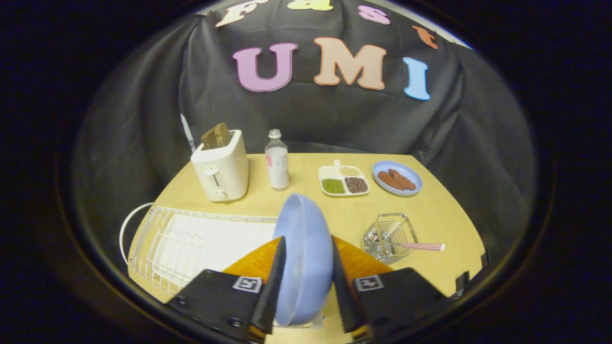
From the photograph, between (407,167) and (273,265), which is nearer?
(273,265)

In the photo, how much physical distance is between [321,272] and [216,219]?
1.209 ft

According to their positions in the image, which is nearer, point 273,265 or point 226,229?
point 273,265

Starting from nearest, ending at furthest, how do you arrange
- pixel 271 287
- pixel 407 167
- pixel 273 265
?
pixel 271 287
pixel 273 265
pixel 407 167

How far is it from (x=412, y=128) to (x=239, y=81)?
0.956 meters

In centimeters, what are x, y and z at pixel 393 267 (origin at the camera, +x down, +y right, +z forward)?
(22.7, 18.7, 25.6)

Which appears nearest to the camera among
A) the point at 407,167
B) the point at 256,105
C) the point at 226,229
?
the point at 226,229

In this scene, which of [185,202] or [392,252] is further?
[185,202]

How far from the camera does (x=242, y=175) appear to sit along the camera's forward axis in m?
0.445

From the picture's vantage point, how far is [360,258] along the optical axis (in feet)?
0.306

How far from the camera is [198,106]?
2.034 ft

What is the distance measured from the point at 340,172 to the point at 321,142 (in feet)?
1.120

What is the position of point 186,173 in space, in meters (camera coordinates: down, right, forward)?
(-0.023, -0.548, 0.540)

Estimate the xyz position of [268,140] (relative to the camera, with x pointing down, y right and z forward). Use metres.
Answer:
(-0.236, -0.218, 0.805)

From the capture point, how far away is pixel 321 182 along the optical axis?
497mm

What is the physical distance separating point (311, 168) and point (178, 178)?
1.929ft

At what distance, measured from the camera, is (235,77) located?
552 mm

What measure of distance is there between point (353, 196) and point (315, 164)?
230 millimetres

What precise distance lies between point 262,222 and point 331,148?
0.623 metres

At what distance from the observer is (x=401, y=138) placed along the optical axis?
2.437 feet

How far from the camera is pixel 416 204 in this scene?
421 mm

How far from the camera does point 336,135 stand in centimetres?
78.7

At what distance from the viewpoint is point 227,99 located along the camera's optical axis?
2.057 feet
